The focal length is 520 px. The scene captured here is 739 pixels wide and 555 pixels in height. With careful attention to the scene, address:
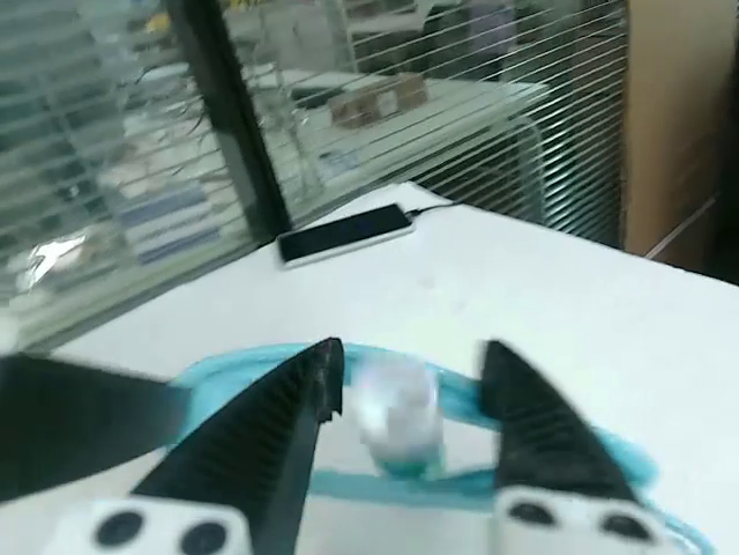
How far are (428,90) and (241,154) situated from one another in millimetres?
312

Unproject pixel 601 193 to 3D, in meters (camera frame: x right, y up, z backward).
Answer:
(0.478, 0.182, -1.132)

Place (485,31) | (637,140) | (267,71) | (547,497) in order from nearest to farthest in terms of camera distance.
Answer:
(547,497) → (267,71) → (485,31) → (637,140)

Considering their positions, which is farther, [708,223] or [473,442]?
[708,223]

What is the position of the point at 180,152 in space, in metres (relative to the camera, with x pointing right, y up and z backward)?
(-0.239, 0.151, -0.626)

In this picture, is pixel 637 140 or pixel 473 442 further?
pixel 637 140

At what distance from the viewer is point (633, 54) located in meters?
0.961

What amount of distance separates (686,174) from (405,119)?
834mm

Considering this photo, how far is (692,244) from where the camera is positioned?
4.644 feet

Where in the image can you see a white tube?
(398,411)

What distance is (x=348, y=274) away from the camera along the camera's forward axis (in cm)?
52.7

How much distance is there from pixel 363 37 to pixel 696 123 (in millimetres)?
892

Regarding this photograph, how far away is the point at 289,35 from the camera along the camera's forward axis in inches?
25.17

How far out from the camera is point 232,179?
2.207ft

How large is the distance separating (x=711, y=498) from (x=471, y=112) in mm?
692

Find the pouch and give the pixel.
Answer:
(232, 369)

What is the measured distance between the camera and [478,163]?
35.51 inches

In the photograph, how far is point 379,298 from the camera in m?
0.484

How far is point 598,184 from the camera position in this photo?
3.654 feet
